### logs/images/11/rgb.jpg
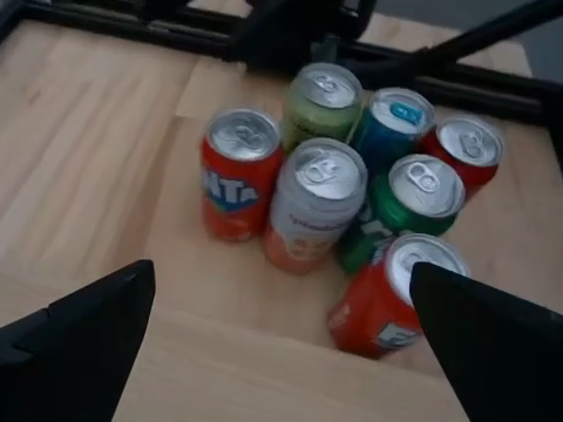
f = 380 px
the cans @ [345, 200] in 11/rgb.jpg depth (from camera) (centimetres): 27
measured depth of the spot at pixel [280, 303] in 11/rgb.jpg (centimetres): 34
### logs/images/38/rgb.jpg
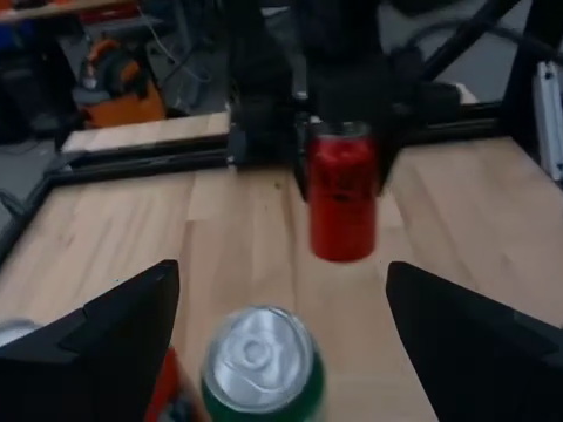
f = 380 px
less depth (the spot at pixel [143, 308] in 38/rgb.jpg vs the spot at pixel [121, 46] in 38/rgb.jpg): spot at pixel [143, 308] in 38/rgb.jpg
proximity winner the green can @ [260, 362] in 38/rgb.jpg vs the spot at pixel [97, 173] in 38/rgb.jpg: green can @ [260, 362] in 38/rgb.jpg
